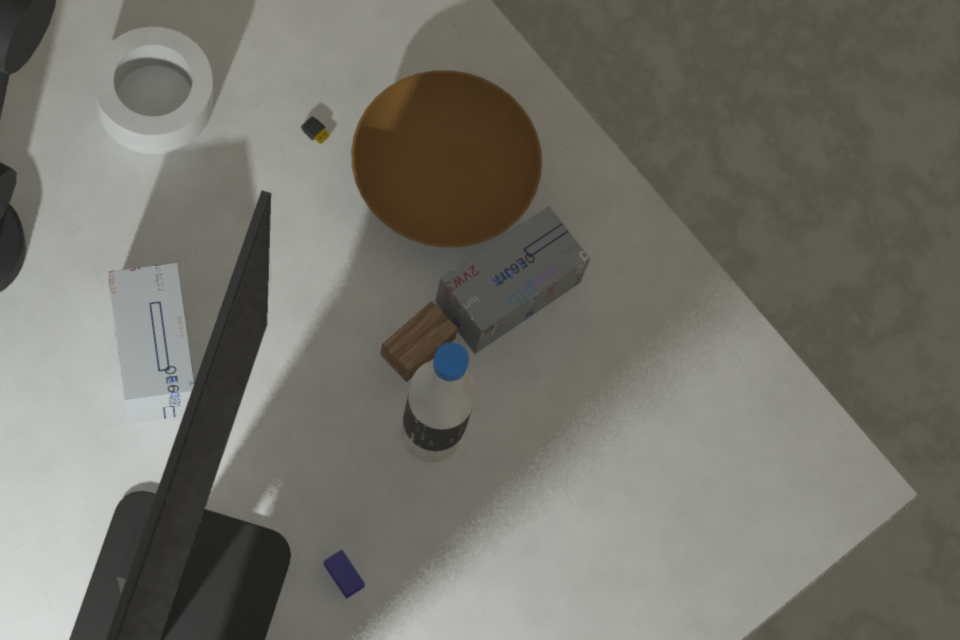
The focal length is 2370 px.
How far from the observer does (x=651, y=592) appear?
2238 millimetres

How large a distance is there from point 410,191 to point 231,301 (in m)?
0.54

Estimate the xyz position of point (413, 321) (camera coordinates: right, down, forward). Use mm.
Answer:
(-63, 1, 2264)

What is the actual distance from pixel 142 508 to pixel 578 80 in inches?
52.03

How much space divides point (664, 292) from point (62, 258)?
587 mm

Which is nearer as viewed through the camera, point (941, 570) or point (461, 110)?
point (461, 110)

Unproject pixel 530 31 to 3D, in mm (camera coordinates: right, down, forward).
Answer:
(71, -408, 3356)

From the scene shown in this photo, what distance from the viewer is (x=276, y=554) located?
2206mm

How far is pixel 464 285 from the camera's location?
7.358ft

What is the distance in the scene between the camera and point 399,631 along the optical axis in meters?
2.20

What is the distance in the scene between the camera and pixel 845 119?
3.36 meters

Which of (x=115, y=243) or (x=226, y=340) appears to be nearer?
(x=226, y=340)

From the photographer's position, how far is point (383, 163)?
234.1cm

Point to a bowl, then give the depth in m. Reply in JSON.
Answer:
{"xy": [446, 158], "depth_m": 2.354}

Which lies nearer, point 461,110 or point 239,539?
point 239,539

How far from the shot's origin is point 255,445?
224.7cm

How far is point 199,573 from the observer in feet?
7.20

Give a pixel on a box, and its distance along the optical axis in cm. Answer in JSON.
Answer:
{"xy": [151, 341], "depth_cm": 219.1}

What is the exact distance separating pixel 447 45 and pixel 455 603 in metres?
0.57
